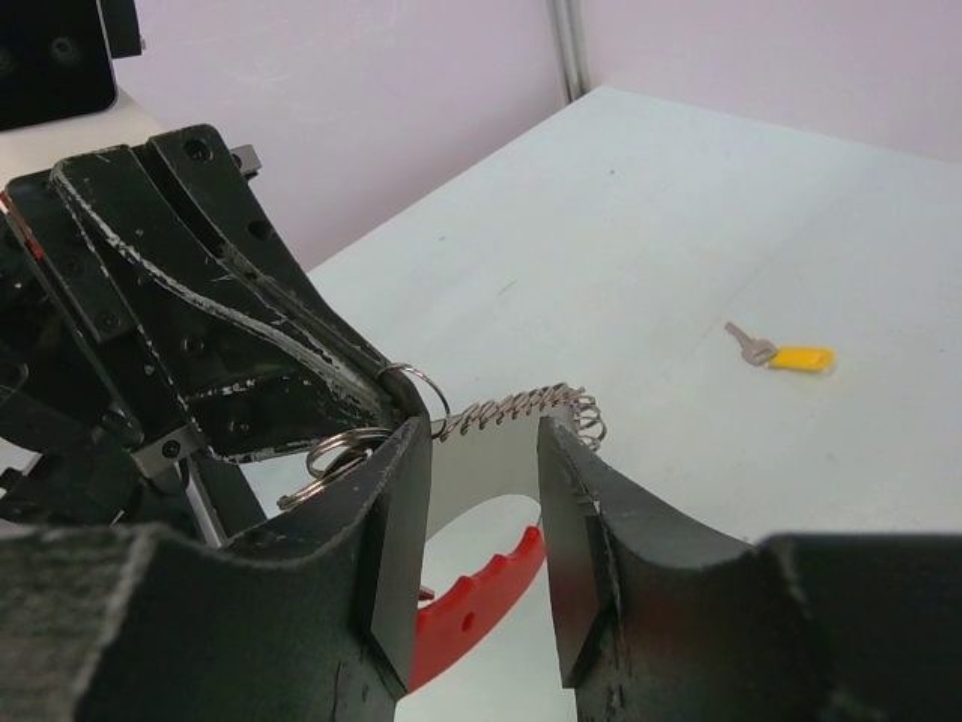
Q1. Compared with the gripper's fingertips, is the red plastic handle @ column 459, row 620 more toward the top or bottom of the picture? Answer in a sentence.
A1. The red plastic handle @ column 459, row 620 is nearer the bottom of the picture than the gripper's fingertips.

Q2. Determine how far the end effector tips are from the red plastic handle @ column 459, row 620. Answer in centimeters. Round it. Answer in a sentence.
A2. From the end effector fingertips to the red plastic handle @ column 459, row 620 it is 7 centimetres.

